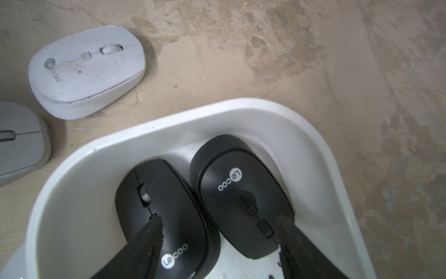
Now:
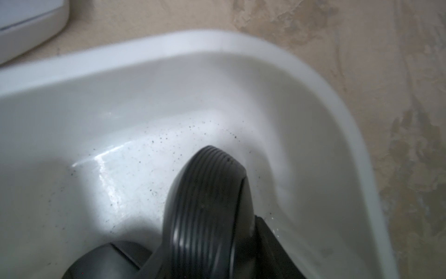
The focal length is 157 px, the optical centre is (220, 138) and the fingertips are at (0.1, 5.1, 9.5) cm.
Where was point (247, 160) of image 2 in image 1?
[263, 157]
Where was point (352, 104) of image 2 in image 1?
[344, 112]
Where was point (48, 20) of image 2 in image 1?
[133, 80]
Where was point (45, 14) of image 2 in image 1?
[132, 77]
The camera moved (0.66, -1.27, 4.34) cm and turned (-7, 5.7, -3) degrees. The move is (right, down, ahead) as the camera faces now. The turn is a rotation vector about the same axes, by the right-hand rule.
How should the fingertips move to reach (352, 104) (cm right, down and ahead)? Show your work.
In image 1: (344, 112)
Lens distortion: small
With the camera's turn undone = (344, 112) rotated by (7, -5.7, 3) degrees = (325, 100)
Parallax in x = 325 − 352 = -27 px
Pixels from centre = 325 − 220 = 105 px
Depth = (focal length × move right − pixels from centre × move ahead) ÷ parallax = (157 × 0.66 − 105 × 4.34) ÷ (-27) = (103.62 − 455.7) ÷ (-27) = -352.08 ÷ (-27) = 13.0 cm
Right of the camera = (x − centre x) × depth ÷ focal length = (352 − 220) × 13.0 ÷ 157 = 10.9 cm
Down from the camera = (y − centre y) × depth ÷ focal length = (104 − 138) × 13.0 ÷ 157 = -2.8 cm
From the fingertips = (right, down, depth) − fingertips = (10.9, -2.8, 13.0) − (0.1, 5.1, 9.5) = (10.8, -7.9, 3.5) cm
Between the fingers? no
